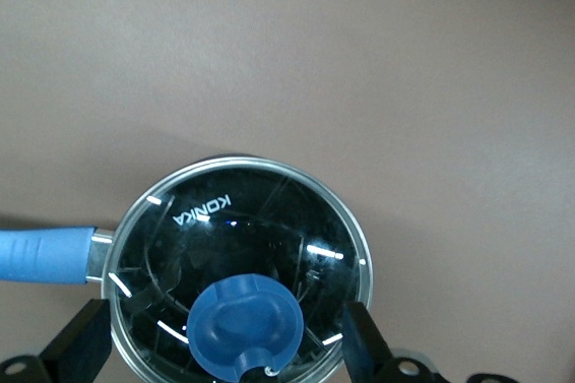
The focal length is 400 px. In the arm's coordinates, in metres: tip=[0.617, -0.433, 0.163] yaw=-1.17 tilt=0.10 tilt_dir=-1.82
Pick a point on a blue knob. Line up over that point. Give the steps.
Blue knob: at (246, 326)
Spot straight below the gripper: (226, 238)
Offset right in the picture ~ 0.009 m
Offset up in the picture ~ -0.030 m
Picture right, in the arm's axes = (cos(yaw), sin(yaw)) = (cos(-1.17), sin(-1.17)) = (0.390, -0.921)
Picture up, in the arm's axes = (-sin(yaw), cos(yaw)) = (0.921, 0.390)
Move = offset right * picture right + offset up * picture up = 0.009 * (0.390, -0.921) + (-0.030) * (0.921, 0.390) = (-0.024, -0.020) m
Goal = tip + move = (0.617, -0.433) + (-0.024, -0.020) = (0.593, -0.453) m
Length of the move = sqrt((-0.024)**2 + (-0.020)**2) = 0.031 m
Lined up to begin with (within 0.02 m)? 0.031 >= 0.02, so no
